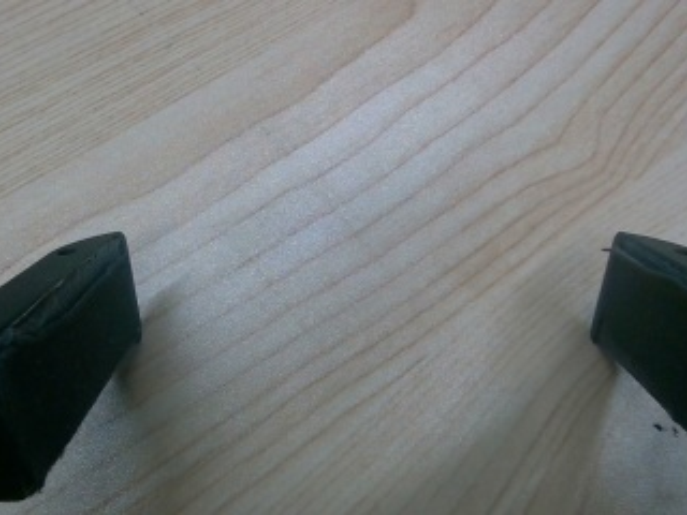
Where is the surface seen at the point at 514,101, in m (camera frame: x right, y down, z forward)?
(0.044, -0.040, 0.121)

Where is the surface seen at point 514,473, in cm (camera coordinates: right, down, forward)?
(3.3, 4.2, 9.1)

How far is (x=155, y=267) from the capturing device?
0.102 meters

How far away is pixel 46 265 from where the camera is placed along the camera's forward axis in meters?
0.071

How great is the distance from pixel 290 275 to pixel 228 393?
1.09 inches

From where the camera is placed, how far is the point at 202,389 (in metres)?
0.093

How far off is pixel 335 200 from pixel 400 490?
6.3 centimetres

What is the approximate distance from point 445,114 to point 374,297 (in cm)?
5.2

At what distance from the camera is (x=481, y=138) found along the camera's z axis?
11.7 cm

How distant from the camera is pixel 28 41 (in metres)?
0.123

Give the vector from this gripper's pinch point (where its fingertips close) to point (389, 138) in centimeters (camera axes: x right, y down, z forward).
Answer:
(0.5, -3.2, 0.4)

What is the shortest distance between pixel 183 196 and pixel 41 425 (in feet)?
0.200

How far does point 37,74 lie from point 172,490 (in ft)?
0.357

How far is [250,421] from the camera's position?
92 mm

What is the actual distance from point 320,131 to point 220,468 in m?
0.079

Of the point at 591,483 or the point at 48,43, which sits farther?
the point at 48,43

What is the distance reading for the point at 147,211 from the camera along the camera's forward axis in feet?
0.349

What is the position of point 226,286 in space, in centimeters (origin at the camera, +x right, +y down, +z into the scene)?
(-2.6, 0.6, 10.1)

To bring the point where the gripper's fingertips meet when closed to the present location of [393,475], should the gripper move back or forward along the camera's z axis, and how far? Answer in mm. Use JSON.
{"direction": "back", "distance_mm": 22}

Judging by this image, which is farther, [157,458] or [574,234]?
[574,234]

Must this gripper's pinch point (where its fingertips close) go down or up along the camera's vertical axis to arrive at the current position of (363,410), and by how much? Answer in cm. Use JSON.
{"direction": "down", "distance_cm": 2.9}

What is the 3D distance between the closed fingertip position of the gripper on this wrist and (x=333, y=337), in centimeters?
2.2

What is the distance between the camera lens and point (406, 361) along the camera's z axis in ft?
0.319

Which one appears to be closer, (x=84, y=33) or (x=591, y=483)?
(x=591, y=483)

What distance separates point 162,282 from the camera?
101 millimetres
